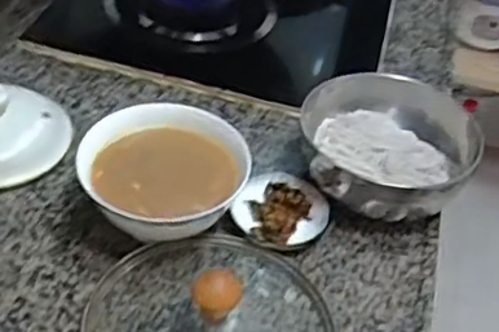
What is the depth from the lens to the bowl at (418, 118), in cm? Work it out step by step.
Opposite edges: (304, 146), (484, 146)
Physical size across the view ≈ 18.2 cm
Apparent size = 484 - 304 = 180 px
Focal length ≈ 740 px
Distance from the camera = focal length * physical size / apparent size = 740 * 18.2 / 180 = 74.8 cm
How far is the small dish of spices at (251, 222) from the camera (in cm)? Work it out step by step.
Opposite edges: (248, 181), (319, 236)
Physical size across the view ≈ 8.7 cm
Apparent size = sqrt((319 - 248)^2 + (236 - 181)^2) = 90 px
Distance from the camera = focal length * physical size / apparent size = 740 * 8.7 / 90 = 71.5 cm
